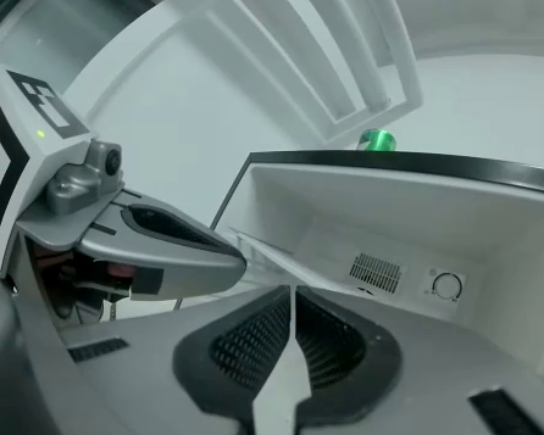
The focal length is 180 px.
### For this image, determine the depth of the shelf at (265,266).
14.2 inches or so.

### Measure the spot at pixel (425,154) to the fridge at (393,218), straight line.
About 4.4 inches, straight-line.

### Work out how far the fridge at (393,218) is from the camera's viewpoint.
8.3 inches.

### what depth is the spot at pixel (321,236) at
Close to 15.7 inches.

